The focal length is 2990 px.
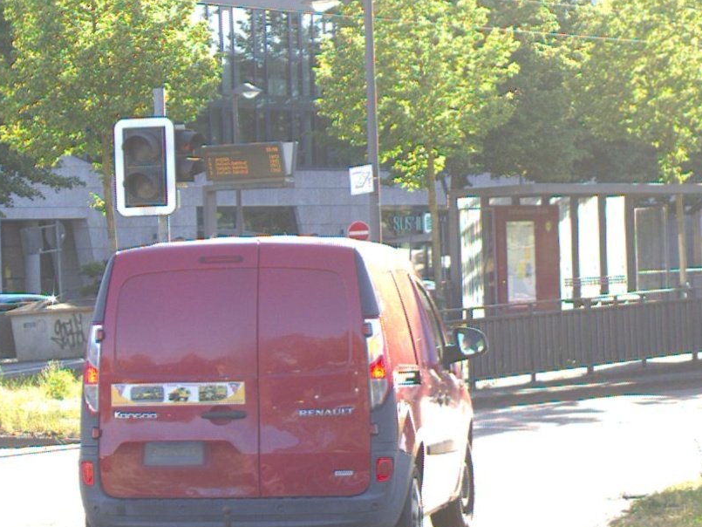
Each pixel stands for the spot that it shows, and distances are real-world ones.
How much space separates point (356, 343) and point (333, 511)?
833 mm

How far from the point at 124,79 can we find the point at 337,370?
33305 millimetres

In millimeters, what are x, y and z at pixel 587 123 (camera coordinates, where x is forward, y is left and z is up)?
(79147, -6206, 3661)

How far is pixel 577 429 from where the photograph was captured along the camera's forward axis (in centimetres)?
2892

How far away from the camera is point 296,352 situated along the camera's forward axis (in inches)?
581

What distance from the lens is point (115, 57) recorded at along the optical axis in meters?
47.1

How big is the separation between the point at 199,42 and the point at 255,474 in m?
34.3

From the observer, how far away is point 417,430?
1486 cm

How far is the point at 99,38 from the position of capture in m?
47.6

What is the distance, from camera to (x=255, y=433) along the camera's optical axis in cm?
1473

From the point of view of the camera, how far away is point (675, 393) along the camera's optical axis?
35612 mm

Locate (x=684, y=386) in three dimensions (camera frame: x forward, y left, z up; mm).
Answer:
(37054, -4094, -1500)

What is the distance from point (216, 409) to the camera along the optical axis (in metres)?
14.7

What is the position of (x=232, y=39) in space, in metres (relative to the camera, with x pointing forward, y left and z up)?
(48.63, 1.93, 3.61)

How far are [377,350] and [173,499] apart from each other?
4.11 feet

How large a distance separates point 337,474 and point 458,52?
41.3m

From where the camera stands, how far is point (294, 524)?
14.6 metres
